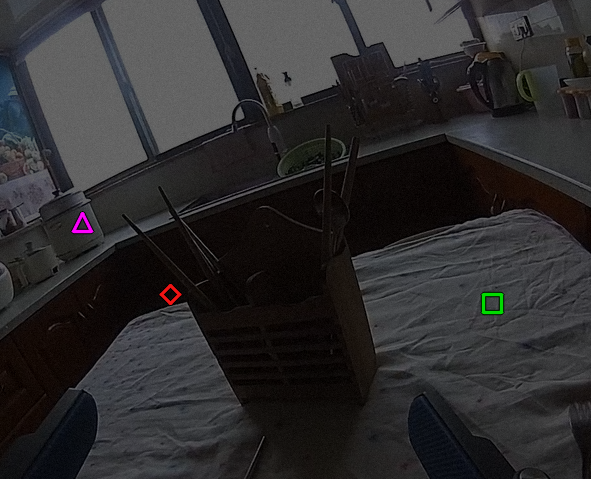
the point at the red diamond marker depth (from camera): 1.72 meters
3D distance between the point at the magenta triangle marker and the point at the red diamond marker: 0.57 meters
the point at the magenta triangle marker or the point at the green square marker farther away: the point at the magenta triangle marker
